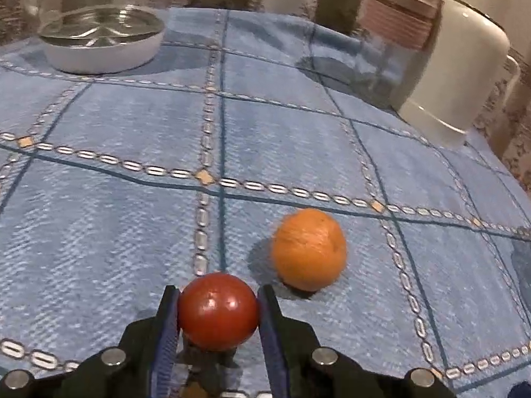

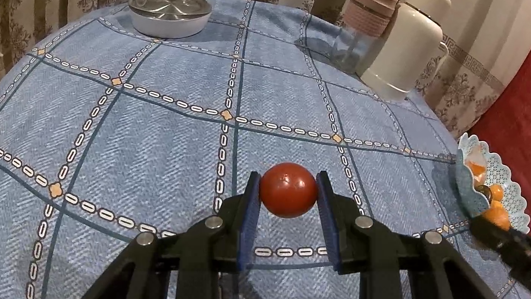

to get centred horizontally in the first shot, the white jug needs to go left.
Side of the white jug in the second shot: right.
